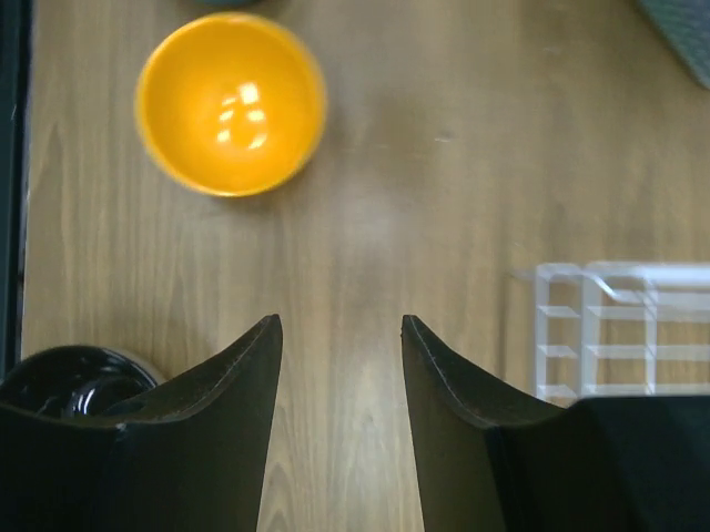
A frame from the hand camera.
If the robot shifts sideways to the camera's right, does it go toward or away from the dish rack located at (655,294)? toward
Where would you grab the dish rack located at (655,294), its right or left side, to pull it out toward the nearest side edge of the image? right
